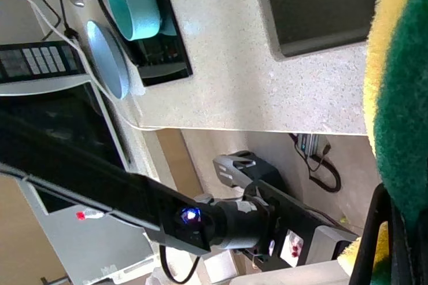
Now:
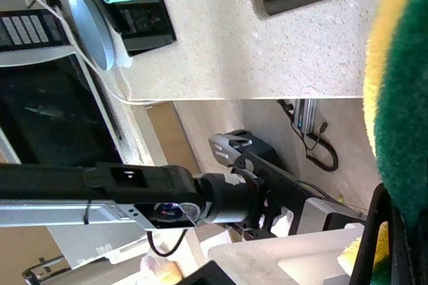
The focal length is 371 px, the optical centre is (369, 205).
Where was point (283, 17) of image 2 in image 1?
[298, 60]
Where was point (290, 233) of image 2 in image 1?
[301, 260]
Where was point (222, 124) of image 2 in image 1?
[227, 146]
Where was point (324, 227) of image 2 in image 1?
[333, 254]
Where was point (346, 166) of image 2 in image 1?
[348, 187]
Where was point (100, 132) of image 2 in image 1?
[110, 153]
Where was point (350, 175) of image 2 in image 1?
[352, 196]
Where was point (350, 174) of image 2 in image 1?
[352, 196]
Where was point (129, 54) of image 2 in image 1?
[144, 84]
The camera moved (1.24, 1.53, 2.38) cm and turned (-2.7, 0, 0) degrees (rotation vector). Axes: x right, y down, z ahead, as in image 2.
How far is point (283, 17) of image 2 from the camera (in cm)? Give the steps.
Same point in image 1: (298, 60)
Lens distortion: small
With the camera's turn undone = (298, 60) rotated by (2.7, 0, 0) degrees = (297, 39)
Parallax in y = 39 - 17 = 22 px
Pixels from centre = 39 - 205 = -166 px
Depth = (focal length * move down - pixels from centre * move ahead) / parallax = (371 * 1.53 - (-166) * 2.38) / 22 = (567.63 - (-395.08)) / 22 = 962.71 / 22 = 43.8 cm
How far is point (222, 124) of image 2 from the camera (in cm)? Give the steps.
Same point in image 1: (227, 146)
Lens distortion: small
With the camera's turn undone = (227, 146) rotated by (2.7, 0, 0) degrees = (226, 128)
Parallax in x = 226 - 222 = 4 px, too small to triangulate
Depth by eye: about 265.4 cm
